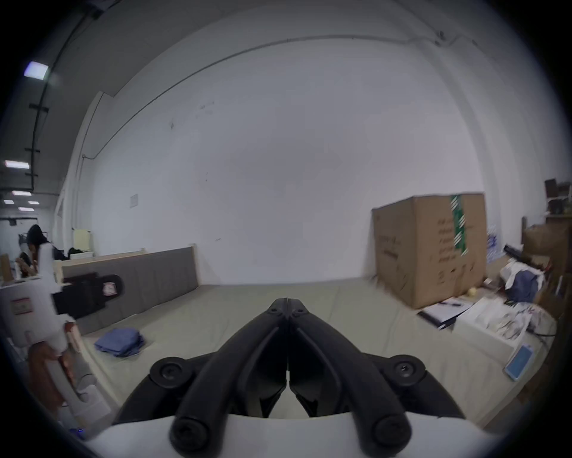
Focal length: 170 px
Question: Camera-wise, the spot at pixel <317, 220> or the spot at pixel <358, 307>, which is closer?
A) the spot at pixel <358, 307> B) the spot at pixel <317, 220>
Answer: A

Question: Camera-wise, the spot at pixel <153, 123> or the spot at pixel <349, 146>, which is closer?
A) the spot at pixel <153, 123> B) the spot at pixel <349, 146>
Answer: B

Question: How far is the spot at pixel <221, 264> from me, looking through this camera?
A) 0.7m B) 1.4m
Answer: B

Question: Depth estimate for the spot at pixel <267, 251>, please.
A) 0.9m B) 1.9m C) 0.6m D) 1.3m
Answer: D

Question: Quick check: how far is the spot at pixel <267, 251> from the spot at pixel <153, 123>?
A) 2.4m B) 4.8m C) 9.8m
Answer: A

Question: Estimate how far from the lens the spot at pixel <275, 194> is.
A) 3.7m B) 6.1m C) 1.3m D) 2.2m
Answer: C

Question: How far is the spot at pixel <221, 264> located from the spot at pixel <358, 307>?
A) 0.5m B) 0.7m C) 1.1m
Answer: C

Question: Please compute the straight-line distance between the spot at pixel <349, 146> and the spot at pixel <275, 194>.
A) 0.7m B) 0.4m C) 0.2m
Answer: A

